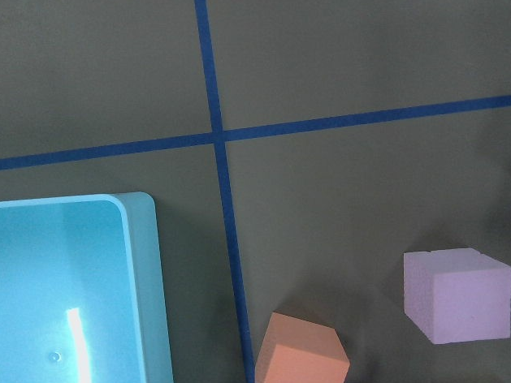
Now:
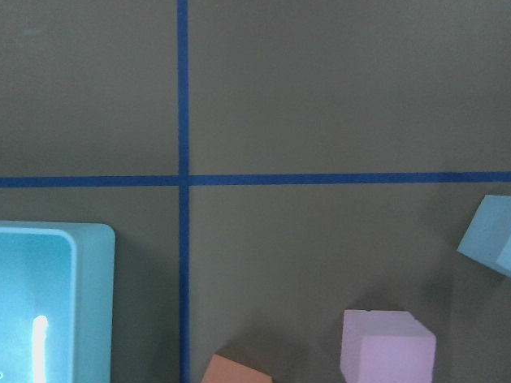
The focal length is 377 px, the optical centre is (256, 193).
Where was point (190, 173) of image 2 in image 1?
[224, 128]
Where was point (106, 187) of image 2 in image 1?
[138, 154]
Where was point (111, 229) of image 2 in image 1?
[149, 196]
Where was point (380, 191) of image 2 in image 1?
[430, 123]
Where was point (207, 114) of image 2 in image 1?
[235, 60]
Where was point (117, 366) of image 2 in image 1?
[174, 335]
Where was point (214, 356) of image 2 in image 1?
[272, 315]
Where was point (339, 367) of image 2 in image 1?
[404, 311]
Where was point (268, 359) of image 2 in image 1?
[328, 312]
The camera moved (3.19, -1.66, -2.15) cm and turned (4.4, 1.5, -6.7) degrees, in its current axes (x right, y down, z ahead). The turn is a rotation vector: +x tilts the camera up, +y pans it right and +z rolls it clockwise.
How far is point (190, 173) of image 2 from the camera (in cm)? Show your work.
Match in image 1: (224, 128)
Lens distortion: small
Corrected for the turn = (224, 128) rotated by (-4.4, -1.5, 6.7) degrees = (221, 153)
Parallax in x = 221 - 190 = 31 px
Pixels from centre = 221 - 256 = -35 px
Depth = (focal length * move right - pixels from centre * move ahead) / parallax = (377 * 3.19 - (-35) * (-2.15)) / 31 = (1202.63 - 75.25) / 31 = 1127.38 / 31 = 36.4 cm
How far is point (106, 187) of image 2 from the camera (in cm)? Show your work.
Match in image 1: (138, 154)
Lens distortion: small
Corrected for the turn = (138, 154) rotated by (-4.4, -1.5, 6.7) degrees = (132, 169)
Parallax in x = 132 - 106 = 26 px
Pixels from centre = 132 - 256 = -124 px
Depth = (focal length * move right - pixels from centre * move ahead) / parallax = (377 * 3.19 - (-124) * (-2.15)) / 26 = (1202.63 - 266.6) / 26 = 936.03 / 26 = 36.0 cm
